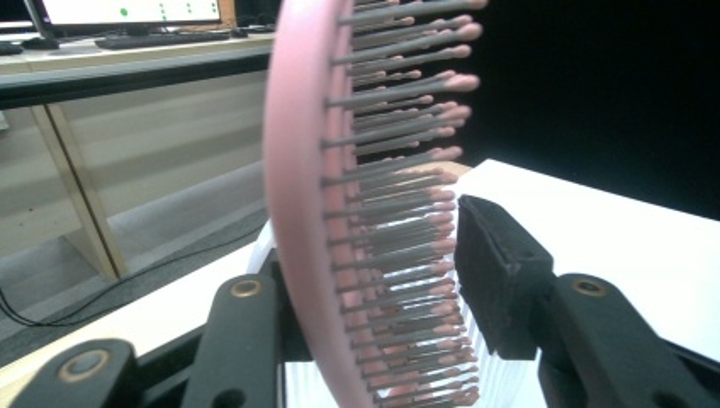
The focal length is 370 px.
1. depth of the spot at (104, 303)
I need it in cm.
Roughly 120.8 centimeters
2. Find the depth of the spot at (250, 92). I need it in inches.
Roughly 56.9 inches
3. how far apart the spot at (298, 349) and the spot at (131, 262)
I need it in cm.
Roughly 153.3 centimeters
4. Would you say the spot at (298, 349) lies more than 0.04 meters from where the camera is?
Yes
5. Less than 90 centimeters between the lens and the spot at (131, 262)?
No
